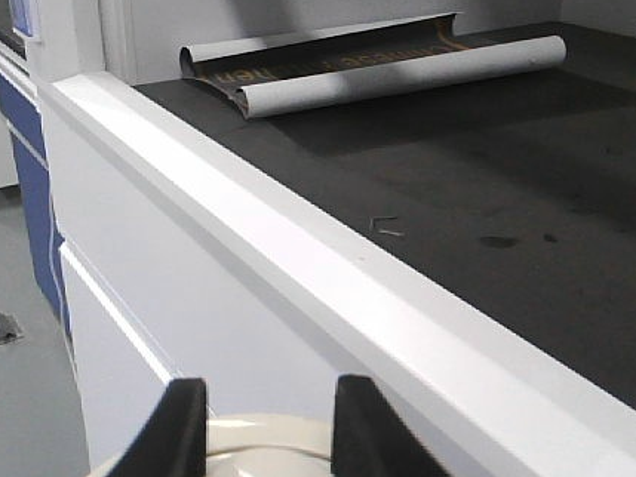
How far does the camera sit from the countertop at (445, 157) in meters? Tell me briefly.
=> Somewhere near 0.658 m.
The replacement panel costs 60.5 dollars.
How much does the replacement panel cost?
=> 60.5 dollars
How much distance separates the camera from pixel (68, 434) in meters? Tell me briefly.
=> Maybe 1.477 m.
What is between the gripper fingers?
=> A round, cream-white object.
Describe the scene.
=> A dark, flat surface with a thick white edge runs diagonally across the view, with a curled printed sheet lying towards the back. Below the edge are white panels, with a grey floor and something blue to the left. Two black gripper fingers and a round cream object show at the bottom.
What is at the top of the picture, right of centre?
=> It is a partly rolled-up sheet, dark with lettering on the inside and pale on the outside.
